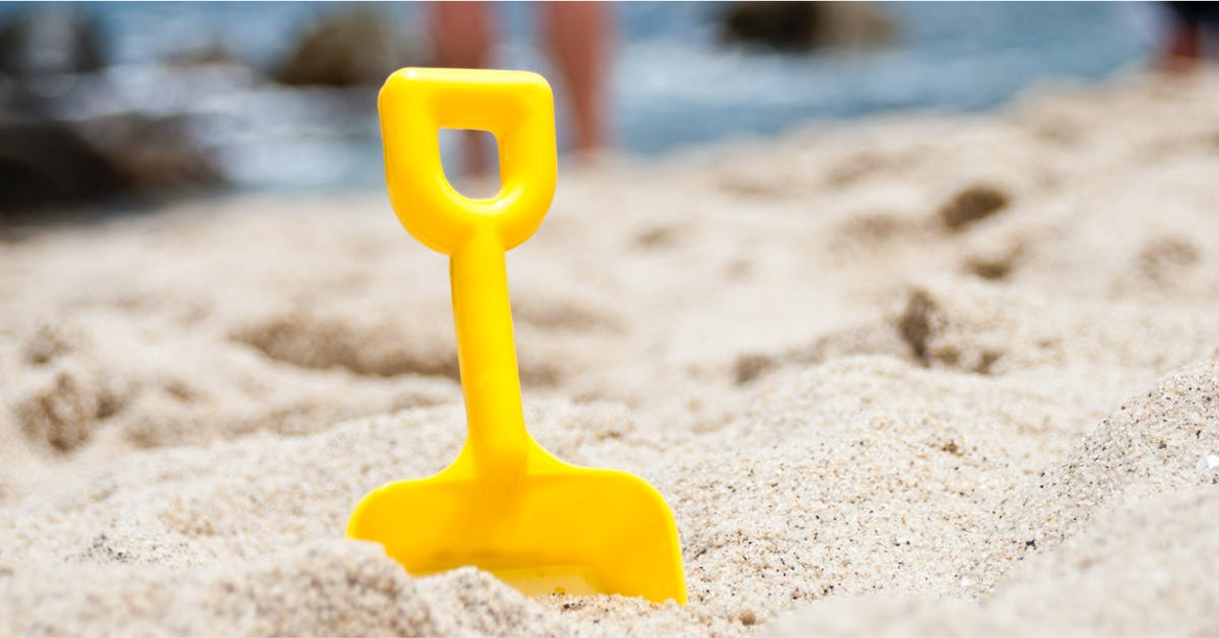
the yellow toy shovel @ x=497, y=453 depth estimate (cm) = 54.6
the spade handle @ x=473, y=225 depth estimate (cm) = 55.6
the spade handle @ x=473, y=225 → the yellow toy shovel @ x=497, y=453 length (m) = 0.083
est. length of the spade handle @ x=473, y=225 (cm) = 14.8
